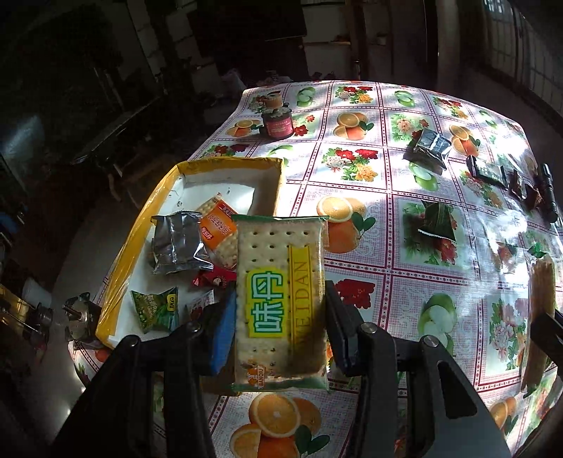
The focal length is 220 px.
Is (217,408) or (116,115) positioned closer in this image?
(217,408)

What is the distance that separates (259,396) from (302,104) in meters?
0.558

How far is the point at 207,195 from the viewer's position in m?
0.329

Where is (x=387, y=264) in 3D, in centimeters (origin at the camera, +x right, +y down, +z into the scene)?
(11.7, 3.4, 21.2)

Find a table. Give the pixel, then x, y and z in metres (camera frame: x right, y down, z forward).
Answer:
(387,246), at (0.123, 0.016, 0.224)

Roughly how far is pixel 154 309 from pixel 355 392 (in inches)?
8.67

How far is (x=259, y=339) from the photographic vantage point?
97 mm

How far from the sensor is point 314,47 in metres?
1.623

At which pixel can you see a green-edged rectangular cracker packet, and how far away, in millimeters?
(280, 303), 104 millimeters

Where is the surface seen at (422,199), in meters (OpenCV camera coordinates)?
(0.199, -0.045, 0.251)

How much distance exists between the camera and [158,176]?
1.449m

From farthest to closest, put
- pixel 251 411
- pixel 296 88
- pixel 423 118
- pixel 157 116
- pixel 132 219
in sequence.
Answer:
1. pixel 132 219
2. pixel 157 116
3. pixel 296 88
4. pixel 423 118
5. pixel 251 411

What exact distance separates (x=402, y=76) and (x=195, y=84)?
244.7 centimetres

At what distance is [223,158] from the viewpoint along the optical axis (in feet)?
1.044

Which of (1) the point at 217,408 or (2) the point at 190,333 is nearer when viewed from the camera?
(2) the point at 190,333

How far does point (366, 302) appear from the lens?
19.3 cm

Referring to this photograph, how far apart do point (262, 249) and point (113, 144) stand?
66.08 inches

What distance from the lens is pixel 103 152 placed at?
105.8 centimetres

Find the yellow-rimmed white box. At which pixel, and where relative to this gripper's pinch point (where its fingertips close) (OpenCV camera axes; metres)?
(141, 225), offset (-0.194, -0.044, 0.131)

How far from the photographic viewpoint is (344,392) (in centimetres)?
14.4
